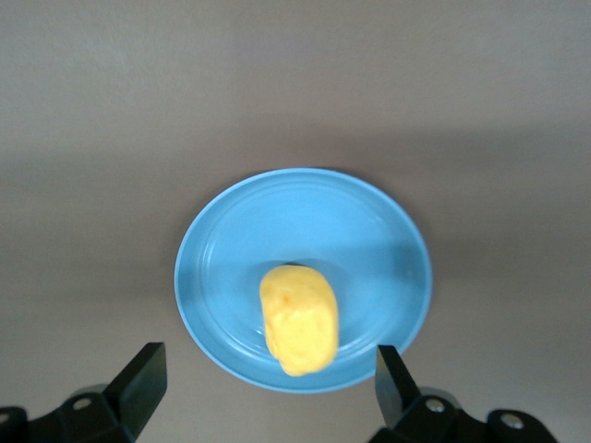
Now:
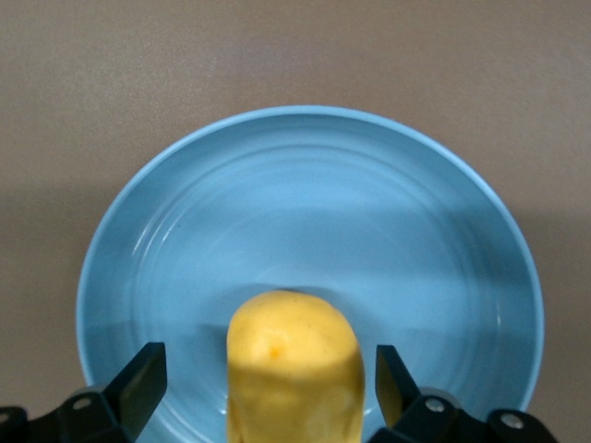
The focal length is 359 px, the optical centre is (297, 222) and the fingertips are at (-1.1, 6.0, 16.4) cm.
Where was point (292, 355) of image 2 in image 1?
[295, 299]
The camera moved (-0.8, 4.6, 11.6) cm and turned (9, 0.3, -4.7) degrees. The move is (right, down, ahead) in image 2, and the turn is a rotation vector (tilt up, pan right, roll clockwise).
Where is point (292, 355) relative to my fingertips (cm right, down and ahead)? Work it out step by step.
Match in image 1: (295, 299)
Lens distortion: small
Corrected for the turn = (295, 299) rotated by (-9, -0.3, 4.7) degrees = (284, 360)
Shift in x = 284 - 292 = -8 px, too small to triangulate
Depth ≈ 13.5 cm
Right of the camera = (x - centre x) · depth / focal length = (292 - 297) · 13.5 / 359 = -0.2 cm
Down from the camera = (y - centre y) · depth / focal length = (355 - 222) · 13.5 / 359 = 5.0 cm
From the fingertips = (right, down, depth) - fingertips = (-0.2, 5.0, 13.5) - (-1.1, 6.0, 16.4) = (0.9, -1.0, -2.9) cm
Would the fingertips close on that exact spot? maybe
